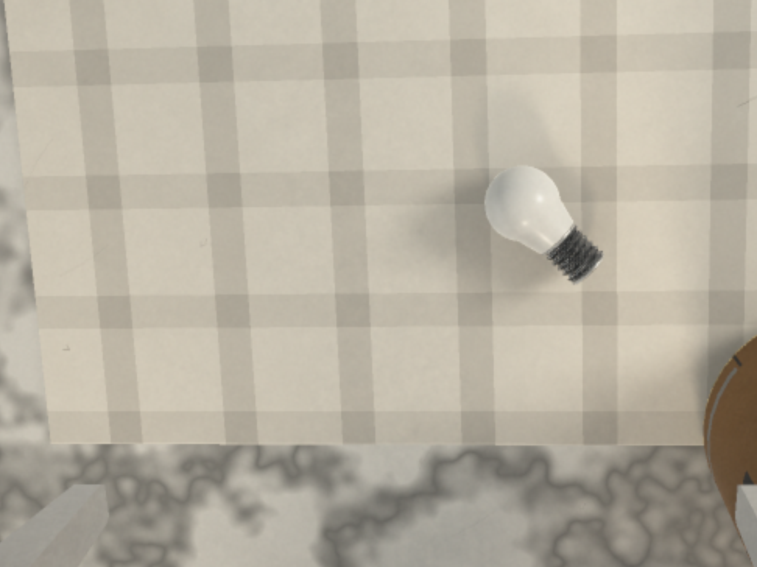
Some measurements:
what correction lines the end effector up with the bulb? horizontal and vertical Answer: Aligning the claw with the bulb in the gripper's frame takes 0.021 meters to the right and 0.008 meters up.
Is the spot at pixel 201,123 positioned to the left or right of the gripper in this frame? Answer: To grasp the spot at pixel 201,123, the jaws have to slide left.
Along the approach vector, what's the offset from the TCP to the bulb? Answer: Depth-wise, along the approach, the bulb lies in front of the fingers by 0.108 meters.
